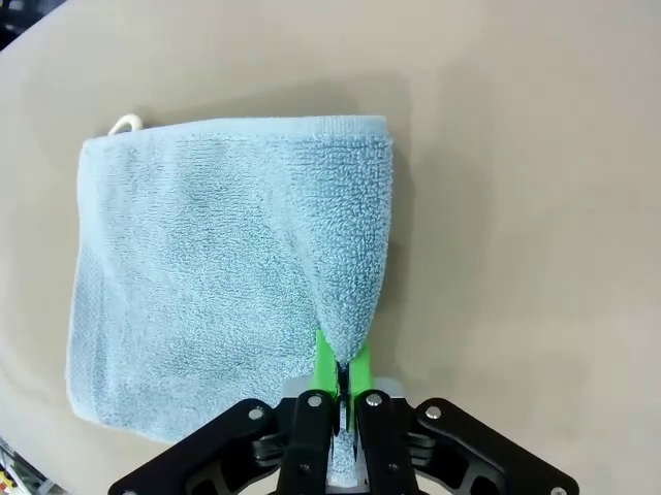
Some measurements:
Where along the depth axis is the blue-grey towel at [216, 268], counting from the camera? ~15.4 centimetres.
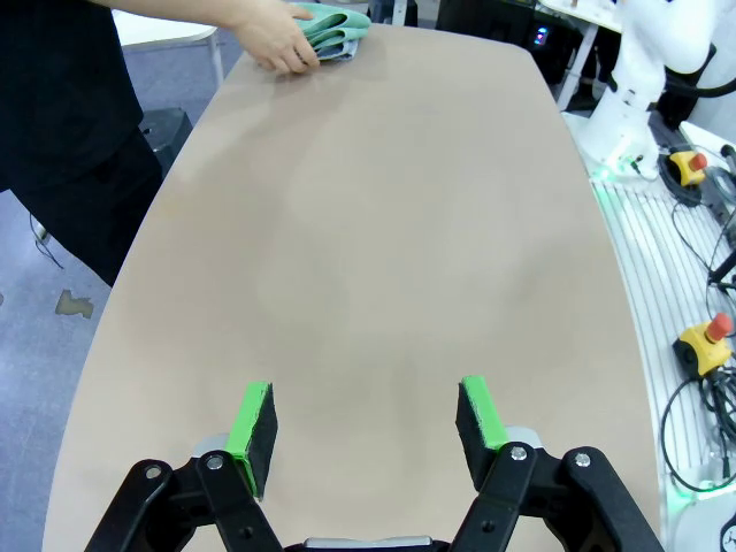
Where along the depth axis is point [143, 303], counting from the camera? ~40.0 centimetres.
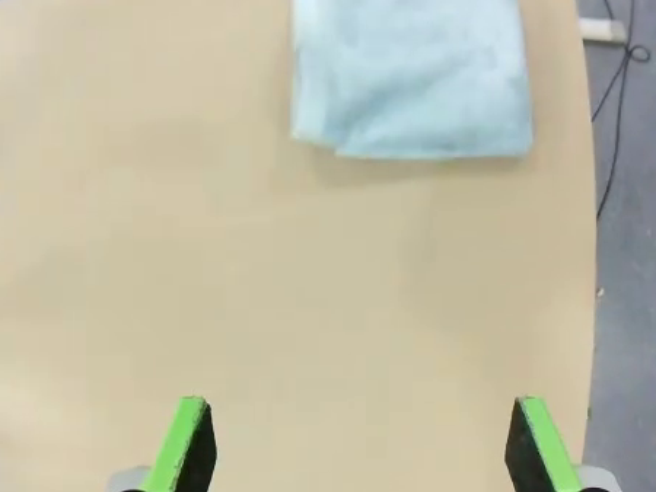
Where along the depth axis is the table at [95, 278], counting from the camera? ~45.2 centimetres.
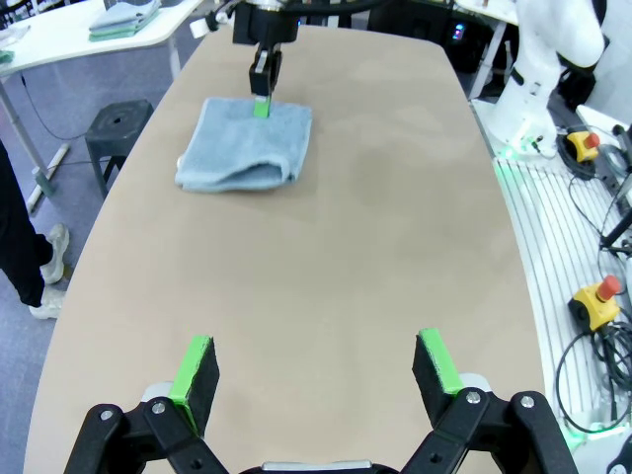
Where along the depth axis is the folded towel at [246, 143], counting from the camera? ~50.6 centimetres.
